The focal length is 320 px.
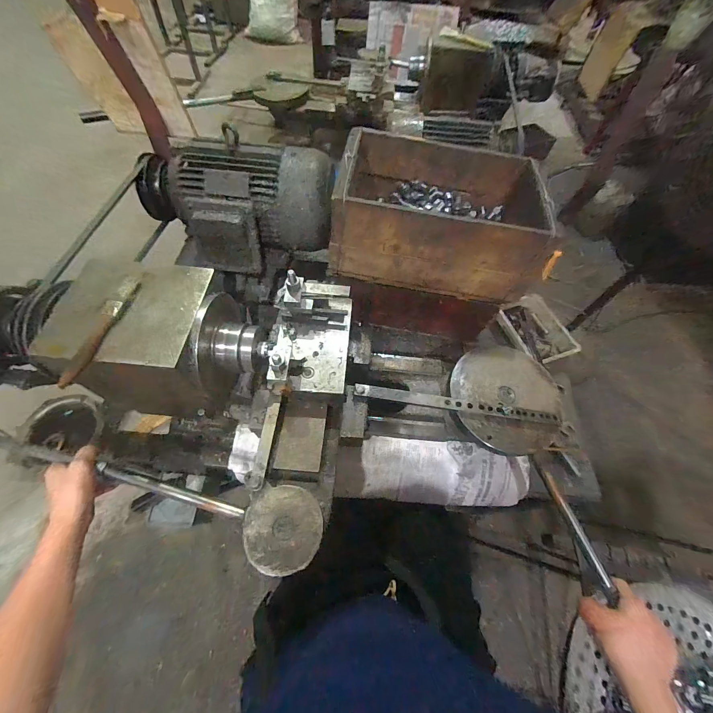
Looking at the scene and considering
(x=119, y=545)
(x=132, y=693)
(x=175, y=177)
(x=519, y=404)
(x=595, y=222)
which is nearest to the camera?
(x=519, y=404)

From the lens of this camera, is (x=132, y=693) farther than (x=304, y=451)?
Yes

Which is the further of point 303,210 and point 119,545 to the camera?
point 119,545

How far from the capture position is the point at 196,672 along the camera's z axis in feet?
3.382

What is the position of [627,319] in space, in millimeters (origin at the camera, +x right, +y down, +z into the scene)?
(1271, -174, 1479)

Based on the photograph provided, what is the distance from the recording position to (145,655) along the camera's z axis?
1.012 metres

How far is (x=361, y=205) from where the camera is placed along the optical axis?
1.571 ft

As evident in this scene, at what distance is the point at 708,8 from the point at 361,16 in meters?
1.735

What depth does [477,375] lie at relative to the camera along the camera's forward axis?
556 mm

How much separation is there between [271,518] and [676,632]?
2.273 feet

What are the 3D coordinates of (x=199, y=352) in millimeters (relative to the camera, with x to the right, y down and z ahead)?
(-208, -6, 418)

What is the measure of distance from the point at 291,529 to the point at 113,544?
118.1cm

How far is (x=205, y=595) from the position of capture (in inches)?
44.26

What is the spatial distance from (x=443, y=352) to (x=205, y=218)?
56.9 centimetres

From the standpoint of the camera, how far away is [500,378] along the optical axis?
55.6 centimetres

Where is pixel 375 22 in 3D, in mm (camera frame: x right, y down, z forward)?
(122, -2092, 1981)

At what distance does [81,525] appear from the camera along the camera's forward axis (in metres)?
0.406

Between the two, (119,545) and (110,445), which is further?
(119,545)

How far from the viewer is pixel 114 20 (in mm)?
562

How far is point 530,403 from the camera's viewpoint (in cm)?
53.8

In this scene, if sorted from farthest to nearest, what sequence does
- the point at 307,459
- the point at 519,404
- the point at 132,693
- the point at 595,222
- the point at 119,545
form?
the point at 595,222 > the point at 119,545 > the point at 132,693 > the point at 519,404 > the point at 307,459

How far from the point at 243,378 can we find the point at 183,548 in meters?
0.979

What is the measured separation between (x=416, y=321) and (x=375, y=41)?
2326 millimetres
